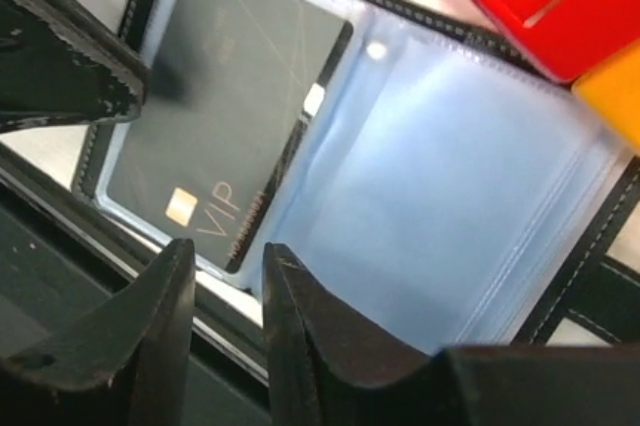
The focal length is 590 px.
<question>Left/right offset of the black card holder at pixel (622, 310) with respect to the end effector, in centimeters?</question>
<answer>10.7 centimeters to the right</answer>
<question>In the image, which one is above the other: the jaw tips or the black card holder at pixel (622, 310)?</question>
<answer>the jaw tips</answer>
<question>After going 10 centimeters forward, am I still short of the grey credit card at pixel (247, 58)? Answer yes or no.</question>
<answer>no</answer>
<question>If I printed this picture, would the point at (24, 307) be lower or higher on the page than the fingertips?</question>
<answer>lower</answer>
